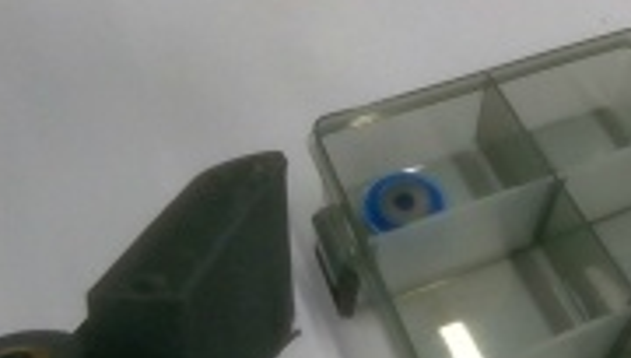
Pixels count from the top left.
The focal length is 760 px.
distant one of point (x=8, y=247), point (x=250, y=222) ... point (x=8, y=247)
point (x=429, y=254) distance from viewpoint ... 24.2 cm
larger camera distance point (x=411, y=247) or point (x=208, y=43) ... point (x=208, y=43)
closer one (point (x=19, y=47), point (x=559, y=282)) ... point (x=559, y=282)
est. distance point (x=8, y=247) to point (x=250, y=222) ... 22.8 cm
